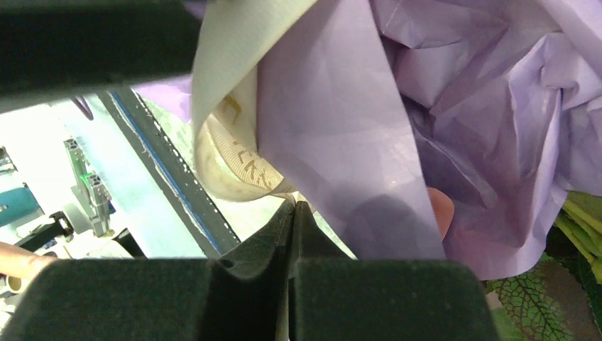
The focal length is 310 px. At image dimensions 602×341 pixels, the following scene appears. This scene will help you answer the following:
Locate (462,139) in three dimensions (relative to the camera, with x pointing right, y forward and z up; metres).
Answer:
(0.046, 0.091, 0.009)

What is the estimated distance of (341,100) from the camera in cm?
7.2

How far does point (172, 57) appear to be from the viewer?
0.086 metres

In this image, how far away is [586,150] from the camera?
7.1cm

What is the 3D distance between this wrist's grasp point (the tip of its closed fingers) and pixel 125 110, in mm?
369

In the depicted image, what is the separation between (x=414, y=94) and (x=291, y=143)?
1.69 inches

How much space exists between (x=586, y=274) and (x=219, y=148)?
0.385 ft

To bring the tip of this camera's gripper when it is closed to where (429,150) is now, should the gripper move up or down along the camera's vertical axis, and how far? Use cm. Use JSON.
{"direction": "up", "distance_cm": 2.5}

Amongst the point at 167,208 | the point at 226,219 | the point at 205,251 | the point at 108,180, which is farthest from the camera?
the point at 108,180

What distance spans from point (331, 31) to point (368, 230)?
0.162ft

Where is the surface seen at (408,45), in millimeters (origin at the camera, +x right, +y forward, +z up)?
(30, 90, 37)

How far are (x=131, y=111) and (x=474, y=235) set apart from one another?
1.401 ft

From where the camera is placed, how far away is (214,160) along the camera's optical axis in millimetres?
103

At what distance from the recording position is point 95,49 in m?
0.077

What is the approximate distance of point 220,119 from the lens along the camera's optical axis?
93 millimetres

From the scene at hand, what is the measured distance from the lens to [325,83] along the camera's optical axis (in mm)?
72

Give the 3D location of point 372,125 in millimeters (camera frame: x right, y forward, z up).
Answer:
(15, 70, 10)

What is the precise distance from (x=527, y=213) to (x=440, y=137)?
1.22 inches

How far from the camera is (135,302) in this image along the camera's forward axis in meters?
0.030

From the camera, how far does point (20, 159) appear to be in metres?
2.237

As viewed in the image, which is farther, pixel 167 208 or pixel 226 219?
pixel 167 208

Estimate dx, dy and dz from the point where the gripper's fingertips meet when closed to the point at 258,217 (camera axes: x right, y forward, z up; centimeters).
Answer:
(-3.9, 13.7, -2.7)

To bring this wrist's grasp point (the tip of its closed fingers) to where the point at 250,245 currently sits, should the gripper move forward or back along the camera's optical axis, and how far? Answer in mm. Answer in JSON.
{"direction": "back", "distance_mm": 59}

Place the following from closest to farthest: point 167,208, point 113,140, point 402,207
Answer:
point 402,207 → point 167,208 → point 113,140

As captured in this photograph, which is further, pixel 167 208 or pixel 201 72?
pixel 167 208

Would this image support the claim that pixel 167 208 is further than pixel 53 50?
Yes

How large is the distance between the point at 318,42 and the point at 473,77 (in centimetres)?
4.6
